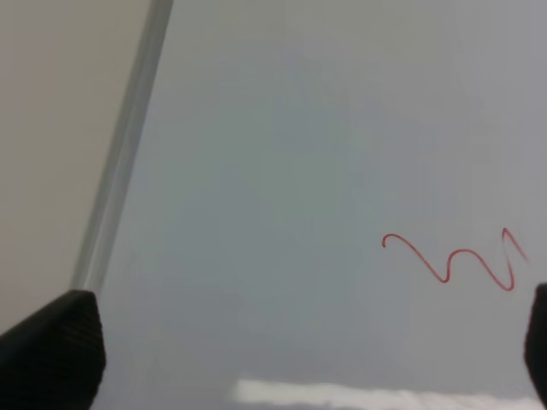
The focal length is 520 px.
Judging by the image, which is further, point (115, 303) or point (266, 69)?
point (266, 69)

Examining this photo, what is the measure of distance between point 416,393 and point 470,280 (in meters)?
0.10

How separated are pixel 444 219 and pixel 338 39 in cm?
21.6

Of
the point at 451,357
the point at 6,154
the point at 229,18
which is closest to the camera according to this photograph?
the point at 451,357

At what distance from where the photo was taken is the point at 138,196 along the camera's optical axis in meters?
0.40

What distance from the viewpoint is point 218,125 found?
44.6cm

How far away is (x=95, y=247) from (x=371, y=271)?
199mm

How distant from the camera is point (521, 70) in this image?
506 mm

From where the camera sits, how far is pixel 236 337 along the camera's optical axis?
0.34 metres

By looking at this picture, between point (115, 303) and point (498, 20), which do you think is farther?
point (498, 20)

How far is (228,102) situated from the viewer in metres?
0.46

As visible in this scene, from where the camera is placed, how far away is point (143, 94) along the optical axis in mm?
469

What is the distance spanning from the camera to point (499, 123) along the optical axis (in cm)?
47.0

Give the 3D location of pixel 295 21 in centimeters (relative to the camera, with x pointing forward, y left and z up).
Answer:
(52.4, -1.7, 18.7)

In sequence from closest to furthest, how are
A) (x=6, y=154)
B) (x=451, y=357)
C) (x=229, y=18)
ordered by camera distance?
(x=451, y=357) < (x=6, y=154) < (x=229, y=18)

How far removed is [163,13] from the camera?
54.0cm

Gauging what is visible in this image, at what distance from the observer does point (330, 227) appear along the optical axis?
397 mm

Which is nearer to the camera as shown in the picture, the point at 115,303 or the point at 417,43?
the point at 115,303

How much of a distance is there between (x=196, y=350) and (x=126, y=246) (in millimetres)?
96

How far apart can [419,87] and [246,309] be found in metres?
0.27

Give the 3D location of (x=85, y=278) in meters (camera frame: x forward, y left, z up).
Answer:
(0.357, 0.132, -0.048)

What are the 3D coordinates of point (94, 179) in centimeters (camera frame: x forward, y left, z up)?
(41.0, 14.5, 2.2)

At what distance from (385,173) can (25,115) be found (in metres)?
0.31
